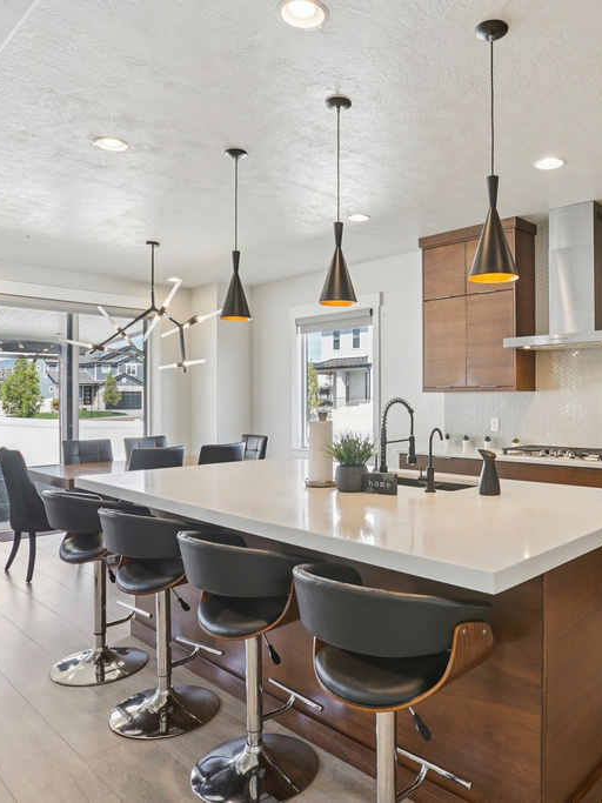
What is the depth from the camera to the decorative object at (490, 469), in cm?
267.6
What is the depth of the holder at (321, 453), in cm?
294.4
